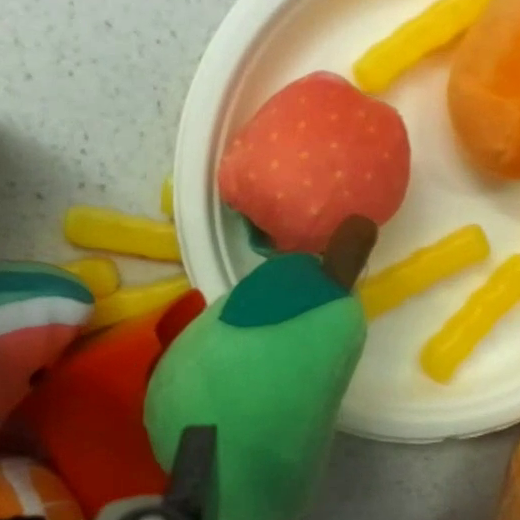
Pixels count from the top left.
**Question:** For the white plate located at x=425, y=424 to end up at the red plush toy located at x=315, y=164, does it shift right or left?
**Answer:** left

**Question:** Look at the green plush toy located at x=265, y=370: is the white plate located at x=425, y=424 to its left or its right in the photo?
**Answer:** right

**Question:** Considering only width, is the red plush toy located at x=315, y=164 narrow enough to pass between fingers opened to 3in?
**Answer:** Yes

